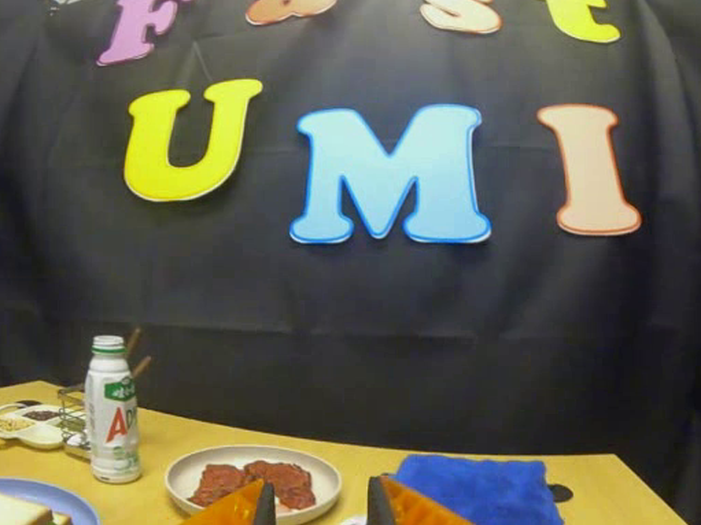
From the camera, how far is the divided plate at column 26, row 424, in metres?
about 0.510 m

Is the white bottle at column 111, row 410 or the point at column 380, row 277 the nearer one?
the white bottle at column 111, row 410

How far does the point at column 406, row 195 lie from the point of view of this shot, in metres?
about 0.758 m

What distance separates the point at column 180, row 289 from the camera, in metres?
about 0.803 m

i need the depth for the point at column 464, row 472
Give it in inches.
about 15.0 in

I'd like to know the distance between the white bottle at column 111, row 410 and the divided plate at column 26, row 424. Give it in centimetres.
about 27.0 cm

